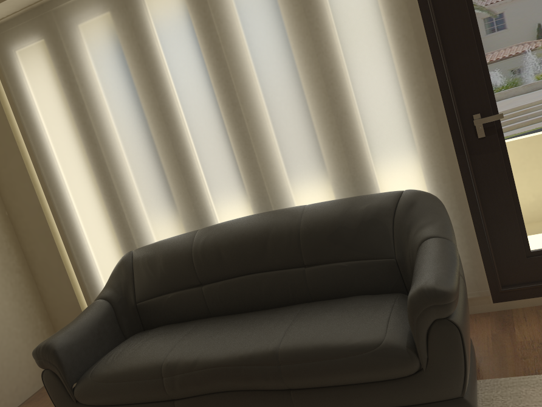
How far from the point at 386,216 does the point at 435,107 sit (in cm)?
66

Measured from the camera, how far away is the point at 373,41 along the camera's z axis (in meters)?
2.94

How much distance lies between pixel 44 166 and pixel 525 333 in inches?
131

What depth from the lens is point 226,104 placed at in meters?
3.33

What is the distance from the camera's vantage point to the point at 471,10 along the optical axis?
110 inches

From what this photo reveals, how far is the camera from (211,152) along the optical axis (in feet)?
11.4

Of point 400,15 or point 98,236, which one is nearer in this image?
point 400,15

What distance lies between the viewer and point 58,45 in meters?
3.63

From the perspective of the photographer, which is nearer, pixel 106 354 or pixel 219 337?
pixel 219 337

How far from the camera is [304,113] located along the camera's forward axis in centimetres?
318

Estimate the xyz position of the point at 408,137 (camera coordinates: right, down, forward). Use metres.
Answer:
(0.78, -0.37, 3.01)

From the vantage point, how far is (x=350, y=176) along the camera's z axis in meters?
3.19

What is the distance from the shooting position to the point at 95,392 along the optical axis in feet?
9.52

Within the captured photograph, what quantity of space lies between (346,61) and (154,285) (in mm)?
1778

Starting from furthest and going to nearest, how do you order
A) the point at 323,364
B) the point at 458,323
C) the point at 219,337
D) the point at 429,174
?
the point at 429,174 → the point at 219,337 → the point at 323,364 → the point at 458,323

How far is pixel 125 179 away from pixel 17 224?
1.11 metres

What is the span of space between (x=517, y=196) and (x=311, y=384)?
61.0 inches

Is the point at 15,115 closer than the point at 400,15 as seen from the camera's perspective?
No

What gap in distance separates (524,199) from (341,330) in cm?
134

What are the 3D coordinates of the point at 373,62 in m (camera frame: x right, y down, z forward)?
(0.57, -0.78, 2.97)

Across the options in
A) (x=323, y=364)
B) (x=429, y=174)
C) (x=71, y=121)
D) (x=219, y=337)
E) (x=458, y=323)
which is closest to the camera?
(x=458, y=323)

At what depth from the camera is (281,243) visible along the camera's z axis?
3005 millimetres

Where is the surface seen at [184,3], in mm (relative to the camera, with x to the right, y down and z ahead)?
(-522, -1207, 3252)
